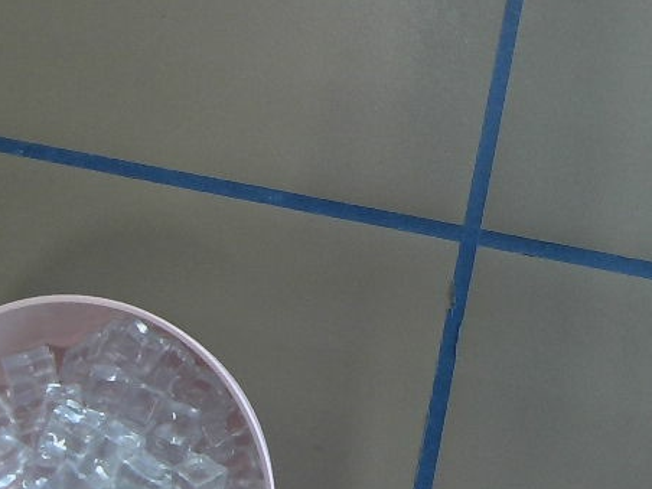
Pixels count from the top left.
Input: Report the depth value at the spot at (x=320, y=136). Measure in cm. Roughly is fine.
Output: Roughly 42 cm.
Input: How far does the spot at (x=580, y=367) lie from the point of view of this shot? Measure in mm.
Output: Roughly 386 mm.
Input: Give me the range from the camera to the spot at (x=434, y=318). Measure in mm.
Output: Roughly 397 mm.
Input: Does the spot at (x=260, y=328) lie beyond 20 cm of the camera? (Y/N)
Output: Y.
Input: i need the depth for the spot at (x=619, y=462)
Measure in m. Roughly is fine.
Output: Roughly 0.38 m.
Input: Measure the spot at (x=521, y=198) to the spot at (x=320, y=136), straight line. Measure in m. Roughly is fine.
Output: Roughly 0.13 m.
